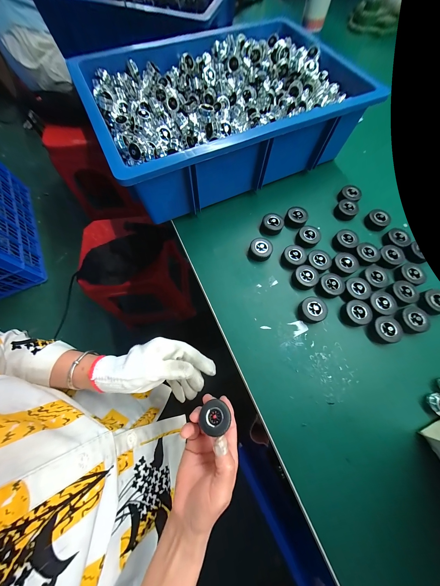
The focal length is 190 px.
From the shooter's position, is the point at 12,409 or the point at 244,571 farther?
the point at 244,571

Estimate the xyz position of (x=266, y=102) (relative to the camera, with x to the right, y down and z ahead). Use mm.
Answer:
(90, -367, 364)

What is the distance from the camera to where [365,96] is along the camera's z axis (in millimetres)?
320

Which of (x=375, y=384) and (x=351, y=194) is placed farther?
(x=351, y=194)

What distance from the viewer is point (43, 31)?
1051mm

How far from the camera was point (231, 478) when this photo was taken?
200mm

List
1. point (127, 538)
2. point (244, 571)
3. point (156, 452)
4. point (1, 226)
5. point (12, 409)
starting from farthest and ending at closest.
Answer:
1. point (1, 226)
2. point (244, 571)
3. point (156, 452)
4. point (127, 538)
5. point (12, 409)

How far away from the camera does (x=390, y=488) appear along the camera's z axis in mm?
218

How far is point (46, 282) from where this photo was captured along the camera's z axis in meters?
1.199

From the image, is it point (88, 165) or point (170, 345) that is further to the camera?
point (88, 165)

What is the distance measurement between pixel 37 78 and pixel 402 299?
1989 mm

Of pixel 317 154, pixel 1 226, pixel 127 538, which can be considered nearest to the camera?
pixel 127 538

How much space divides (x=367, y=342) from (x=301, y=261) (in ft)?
0.510

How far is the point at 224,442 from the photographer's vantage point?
216 mm

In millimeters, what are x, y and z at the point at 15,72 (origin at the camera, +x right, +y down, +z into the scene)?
(-1184, -1279, 1096)

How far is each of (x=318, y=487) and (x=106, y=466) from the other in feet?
0.784

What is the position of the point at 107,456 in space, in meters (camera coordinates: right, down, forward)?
(-0.125, 0.182, 0.210)

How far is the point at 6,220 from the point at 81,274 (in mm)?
1073

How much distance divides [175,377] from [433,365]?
36.6cm

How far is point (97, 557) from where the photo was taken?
0.596 ft

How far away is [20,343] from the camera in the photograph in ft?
0.911

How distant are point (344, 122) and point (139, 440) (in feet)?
2.102

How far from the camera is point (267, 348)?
0.270 m
